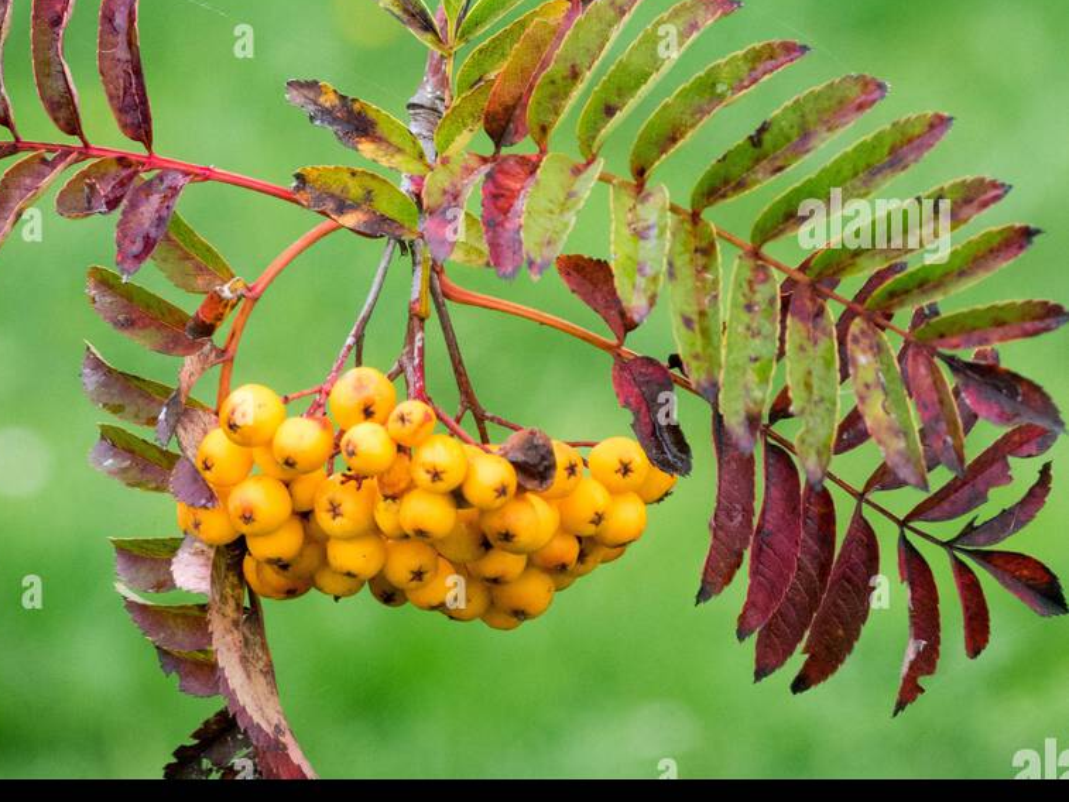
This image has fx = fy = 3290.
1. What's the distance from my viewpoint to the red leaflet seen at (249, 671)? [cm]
about 48.5 centimeters
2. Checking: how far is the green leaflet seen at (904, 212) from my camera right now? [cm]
about 48.1 centimeters
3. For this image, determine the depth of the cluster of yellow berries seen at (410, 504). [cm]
about 47.4 centimeters
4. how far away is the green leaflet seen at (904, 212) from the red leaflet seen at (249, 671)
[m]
about 0.118 meters
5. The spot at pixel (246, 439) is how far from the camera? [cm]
about 47.9 centimeters
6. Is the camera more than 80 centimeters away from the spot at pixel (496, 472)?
no
